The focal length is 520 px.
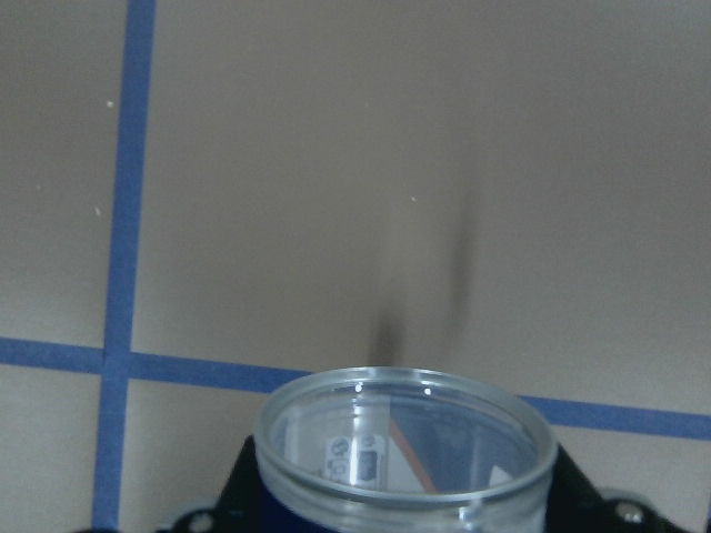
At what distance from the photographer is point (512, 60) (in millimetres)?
189

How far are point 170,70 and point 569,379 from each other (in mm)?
187

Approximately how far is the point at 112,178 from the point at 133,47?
0.05 metres

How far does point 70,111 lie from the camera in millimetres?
185

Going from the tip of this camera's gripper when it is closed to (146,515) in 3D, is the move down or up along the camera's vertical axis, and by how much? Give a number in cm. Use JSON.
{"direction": "down", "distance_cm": 3.7}

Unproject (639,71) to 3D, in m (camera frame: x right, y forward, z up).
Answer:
(0.104, 0.190, 0.073)

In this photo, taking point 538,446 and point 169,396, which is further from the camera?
point 169,396

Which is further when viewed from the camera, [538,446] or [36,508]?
[36,508]

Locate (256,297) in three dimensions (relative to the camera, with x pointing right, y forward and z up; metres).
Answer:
(-0.038, 0.192, -0.011)

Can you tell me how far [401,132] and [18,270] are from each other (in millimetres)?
150

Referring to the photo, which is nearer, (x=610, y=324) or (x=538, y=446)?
(x=538, y=446)

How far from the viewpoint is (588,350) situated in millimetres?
196

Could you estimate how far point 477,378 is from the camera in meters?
0.20

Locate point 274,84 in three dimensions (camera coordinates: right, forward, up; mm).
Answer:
(-30, 187, 67)

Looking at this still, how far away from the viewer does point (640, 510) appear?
0.11 m

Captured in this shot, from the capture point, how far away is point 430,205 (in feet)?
0.63

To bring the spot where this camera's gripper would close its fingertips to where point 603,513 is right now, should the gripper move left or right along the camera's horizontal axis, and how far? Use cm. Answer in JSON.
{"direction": "right", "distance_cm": 3.8}

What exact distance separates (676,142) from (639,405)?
10.1 cm

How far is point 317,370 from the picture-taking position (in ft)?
0.64

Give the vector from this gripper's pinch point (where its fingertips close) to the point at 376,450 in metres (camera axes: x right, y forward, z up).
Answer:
(-0.005, 0.027, -0.008)

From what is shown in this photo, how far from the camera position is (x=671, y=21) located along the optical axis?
0.621 feet

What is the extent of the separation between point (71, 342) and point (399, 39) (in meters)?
0.16

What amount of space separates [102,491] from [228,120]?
147mm

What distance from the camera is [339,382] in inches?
7.55

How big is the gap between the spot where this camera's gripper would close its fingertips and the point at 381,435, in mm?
31
